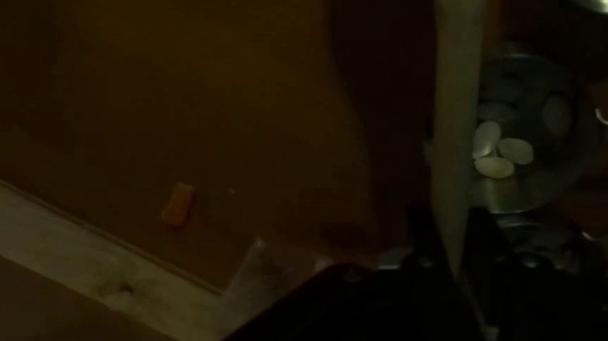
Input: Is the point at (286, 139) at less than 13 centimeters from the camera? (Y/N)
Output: N
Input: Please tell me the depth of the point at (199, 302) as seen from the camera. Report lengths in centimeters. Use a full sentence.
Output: Relative to the camera, the point at (199, 302) sits at a depth of 30.5 centimeters.
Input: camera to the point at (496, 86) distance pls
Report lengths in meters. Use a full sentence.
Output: From where the picture was taken, the point at (496, 86) is about 0.215 meters away.
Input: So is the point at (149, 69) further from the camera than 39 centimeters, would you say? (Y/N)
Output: N
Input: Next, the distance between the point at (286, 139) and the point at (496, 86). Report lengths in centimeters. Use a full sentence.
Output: Measured in 3D, the distance from the point at (286, 139) to the point at (496, 86) is 10.6 centimeters.
